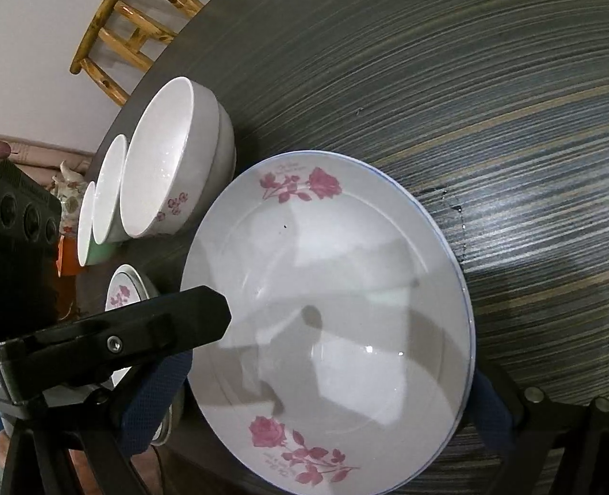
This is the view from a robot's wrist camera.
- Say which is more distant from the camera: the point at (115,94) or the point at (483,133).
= point at (115,94)
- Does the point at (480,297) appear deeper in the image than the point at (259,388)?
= no
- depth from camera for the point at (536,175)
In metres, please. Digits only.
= 0.092
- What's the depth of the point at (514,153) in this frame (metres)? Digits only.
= 0.097
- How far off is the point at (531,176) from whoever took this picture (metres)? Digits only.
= 0.093
